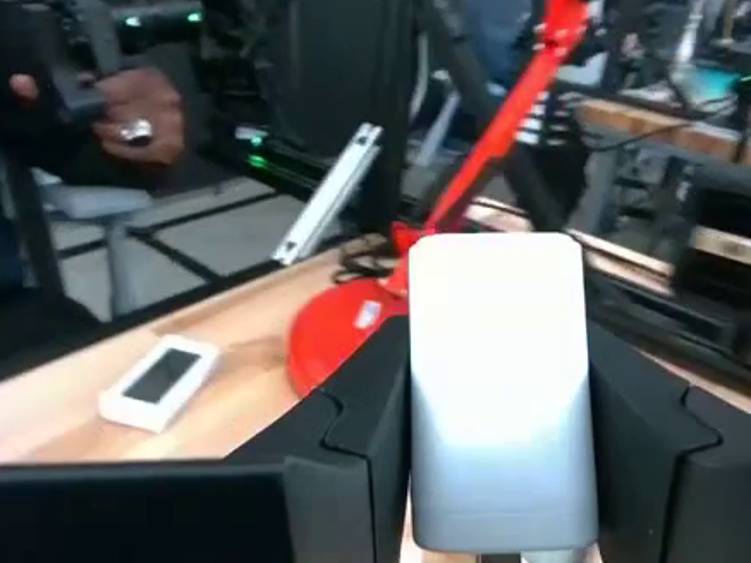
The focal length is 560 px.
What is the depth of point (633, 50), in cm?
163.1
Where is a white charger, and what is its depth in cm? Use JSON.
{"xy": [148, 395], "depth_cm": 30.5}
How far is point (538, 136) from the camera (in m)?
1.636
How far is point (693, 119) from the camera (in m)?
1.379
